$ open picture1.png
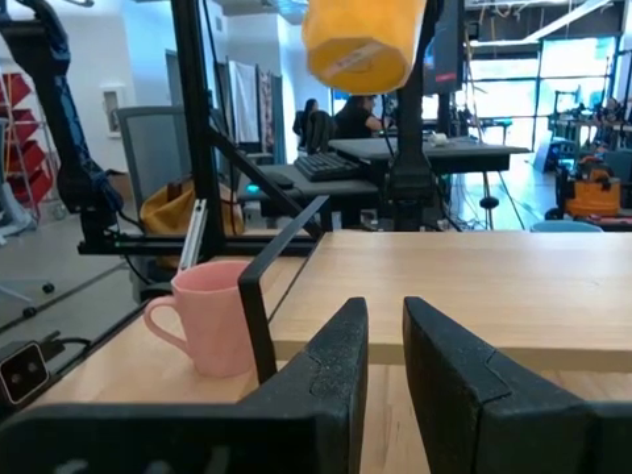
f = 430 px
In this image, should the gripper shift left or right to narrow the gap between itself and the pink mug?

left

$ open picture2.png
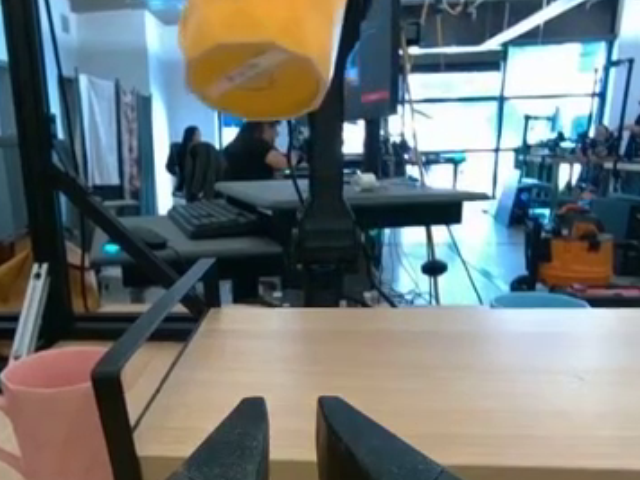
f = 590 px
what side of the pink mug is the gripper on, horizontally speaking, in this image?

right

